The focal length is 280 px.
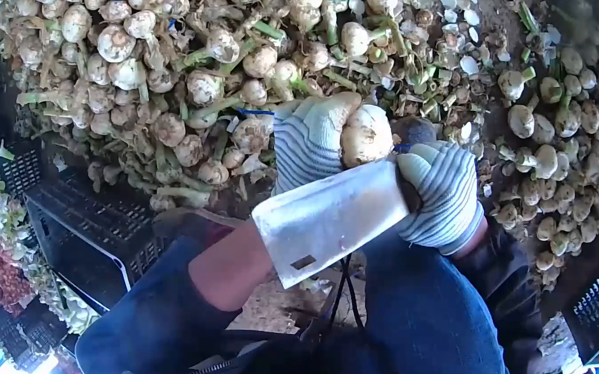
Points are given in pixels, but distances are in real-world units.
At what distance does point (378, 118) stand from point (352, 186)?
6.0 cm

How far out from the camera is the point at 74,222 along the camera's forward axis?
1.567 feet

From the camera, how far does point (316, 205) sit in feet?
0.558

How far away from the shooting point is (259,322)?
803 millimetres

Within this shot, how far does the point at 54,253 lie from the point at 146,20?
853mm

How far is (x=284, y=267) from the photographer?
15.2 cm

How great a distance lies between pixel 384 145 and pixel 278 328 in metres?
0.770

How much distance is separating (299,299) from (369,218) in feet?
1.971

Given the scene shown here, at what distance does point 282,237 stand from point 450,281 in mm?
172

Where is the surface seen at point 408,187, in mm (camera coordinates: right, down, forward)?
(91, 2, 217)

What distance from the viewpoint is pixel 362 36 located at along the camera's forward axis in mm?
365

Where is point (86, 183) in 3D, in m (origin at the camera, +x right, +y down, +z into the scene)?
(-0.619, 0.001, 0.628)

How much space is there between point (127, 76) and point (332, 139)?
0.955ft

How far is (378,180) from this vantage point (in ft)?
0.677

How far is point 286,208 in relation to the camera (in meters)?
0.159

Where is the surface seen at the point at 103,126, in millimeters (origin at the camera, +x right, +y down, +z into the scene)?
(-364, -109, 409)

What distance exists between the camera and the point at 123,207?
60.5 centimetres

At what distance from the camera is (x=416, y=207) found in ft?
0.717

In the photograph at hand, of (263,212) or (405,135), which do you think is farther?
(405,135)
